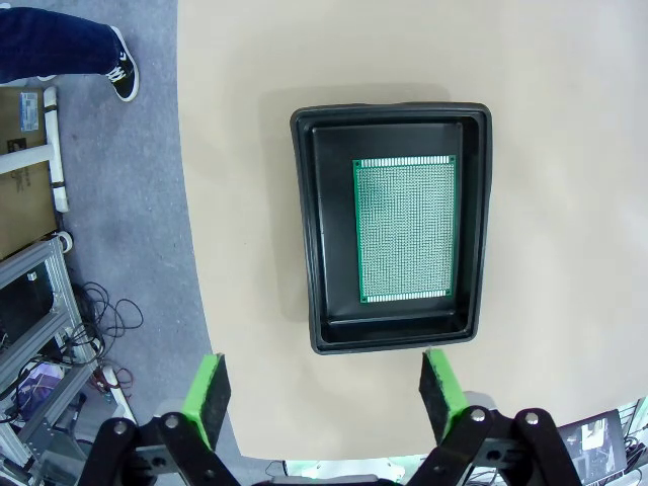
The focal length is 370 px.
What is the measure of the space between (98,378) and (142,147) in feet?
3.77

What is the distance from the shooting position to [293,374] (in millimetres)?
335

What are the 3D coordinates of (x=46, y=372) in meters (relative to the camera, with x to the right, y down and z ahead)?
(-1.382, 0.621, 1.349)

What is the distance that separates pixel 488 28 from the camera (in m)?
0.22

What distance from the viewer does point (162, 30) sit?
0.96 metres

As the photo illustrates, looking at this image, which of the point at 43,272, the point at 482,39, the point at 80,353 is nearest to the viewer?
the point at 482,39

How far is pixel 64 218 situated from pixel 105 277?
0.30 m

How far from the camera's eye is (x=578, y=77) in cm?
23.2

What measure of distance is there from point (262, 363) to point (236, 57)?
26.9 centimetres

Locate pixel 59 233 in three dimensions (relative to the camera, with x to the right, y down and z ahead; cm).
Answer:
(-103.5, -5.5, 115.4)

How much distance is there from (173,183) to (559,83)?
1151 mm

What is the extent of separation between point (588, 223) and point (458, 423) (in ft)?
0.96

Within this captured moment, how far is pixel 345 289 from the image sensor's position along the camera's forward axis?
0.30 metres

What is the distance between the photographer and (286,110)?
0.826 ft

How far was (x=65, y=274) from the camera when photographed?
1.16 meters

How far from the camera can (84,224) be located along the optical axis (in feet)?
3.92

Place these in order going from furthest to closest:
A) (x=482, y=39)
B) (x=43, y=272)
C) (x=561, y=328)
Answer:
(x=43, y=272), (x=561, y=328), (x=482, y=39)

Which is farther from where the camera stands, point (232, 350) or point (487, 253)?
point (232, 350)

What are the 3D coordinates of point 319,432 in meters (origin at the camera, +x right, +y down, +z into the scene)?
(-0.005, 0.205, 0.365)

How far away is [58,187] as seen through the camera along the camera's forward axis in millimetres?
1109

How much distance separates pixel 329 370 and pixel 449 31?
12.24 inches

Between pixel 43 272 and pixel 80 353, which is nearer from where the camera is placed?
pixel 43 272

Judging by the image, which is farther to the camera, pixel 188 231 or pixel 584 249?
pixel 188 231
